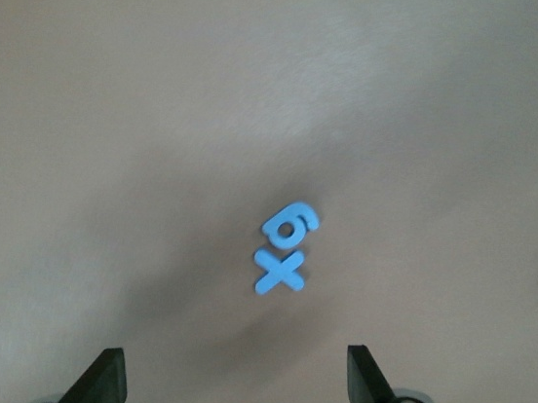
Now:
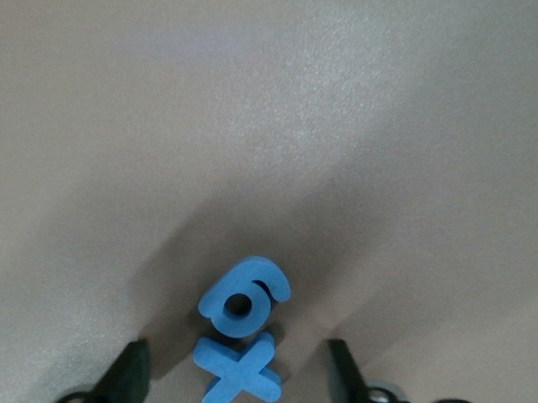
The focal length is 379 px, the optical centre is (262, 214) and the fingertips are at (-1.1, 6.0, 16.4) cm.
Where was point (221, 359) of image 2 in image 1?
[270, 261]
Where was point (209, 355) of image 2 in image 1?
[263, 258]
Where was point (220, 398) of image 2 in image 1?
[267, 284]
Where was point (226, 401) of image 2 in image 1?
[270, 286]
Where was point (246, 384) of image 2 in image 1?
[283, 277]
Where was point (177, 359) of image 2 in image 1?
[243, 259]
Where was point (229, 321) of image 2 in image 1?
[279, 238]
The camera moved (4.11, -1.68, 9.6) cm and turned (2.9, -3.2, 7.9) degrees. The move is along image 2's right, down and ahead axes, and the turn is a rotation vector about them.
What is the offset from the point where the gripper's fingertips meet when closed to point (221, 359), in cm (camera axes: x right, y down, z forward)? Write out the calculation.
Same point in image 1: (270, 261)
Lens distortion: small
Corrected for the turn = (270, 261) rotated by (-2.9, 3.2, -7.9) degrees = (299, 278)
Disparity in y = 278 − 359 = -81 px
Pixels from centre = 278 − 214 = 64 px
Depth = (focal length × move down − pixels from centre × move ahead) ÷ disparity = (379 × (-1.68) − 64 × 9.6) ÷ (-81) = (-636.72 − 614.4) ÷ (-81) = -1251.12 ÷ (-81) = 15.4 cm
Right of the camera = (x − centre x) × depth ÷ focal length = (221 − 262) × 15.4 ÷ 379 = -1.7 cm
Down from the camera = (y − centre y) × depth ÷ focal length = (359 − 214) × 15.4 ÷ 379 = 5.9 cm
Offset = (right, down, depth) − fingertips = (-1.7, 5.9, 15.4) − (-1.1, 6.0, 16.4) = (-0.6, -0.1, -1.0) cm
Between the fingers? yes
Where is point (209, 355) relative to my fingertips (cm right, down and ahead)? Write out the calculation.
Same point in image 1: (263, 258)
Lens distortion: small
Corrected for the turn = (263, 258) rotated by (-2.9, 3.2, -7.9) degrees = (292, 276)
Disparity in x = 292 − 209 = 83 px
Pixels from centre = 292 − 262 = 30 px
Depth = (focal length × move right − pixels from centre × move ahead) ÷ disparity = (379 × 4.11 − 30 × 9.6) ÷ 83 = (1557.69 − 288) ÷ 83 = 1269.69 ÷ 83 = 15.3 cm
Right of the camera = (x − centre x) × depth ÷ focal length = (209 − 262) × 15.3 ÷ 379 = -2.1 cm
Down from the camera = (y − centre y) × depth ÷ focal length = (355 − 214) × 15.3 ÷ 379 = 5.7 cm
Offset = (right, down, depth) − fingertips = (-2.1, 5.7, 15.3) − (-1.1, 6.0, 16.4) = (-1.0, -0.3, -1.1) cm
Between the fingers? yes
